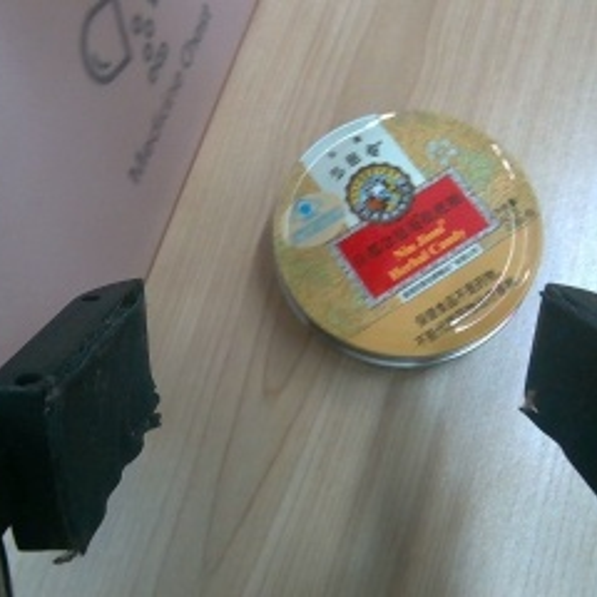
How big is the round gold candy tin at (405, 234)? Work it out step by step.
Physical span ≈ 7.0 cm
Opposite edges: (303, 156), (510, 315)
Span in pixels = sqrt((510 - 303)^2 + (315 - 156)^2) = 261 px
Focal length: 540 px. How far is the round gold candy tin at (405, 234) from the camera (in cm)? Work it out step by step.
Distance = focal length * physical span / span in pixels = 540 * 7.0 / 261 = 14.5 cm
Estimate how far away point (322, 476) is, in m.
0.151
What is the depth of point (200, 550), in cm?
14.9
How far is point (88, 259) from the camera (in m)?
0.134
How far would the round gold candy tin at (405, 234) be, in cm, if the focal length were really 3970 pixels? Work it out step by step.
Distance = focal length * physical span / span in pixels = 3970 * 7.0 / 261 = 106.5 cm
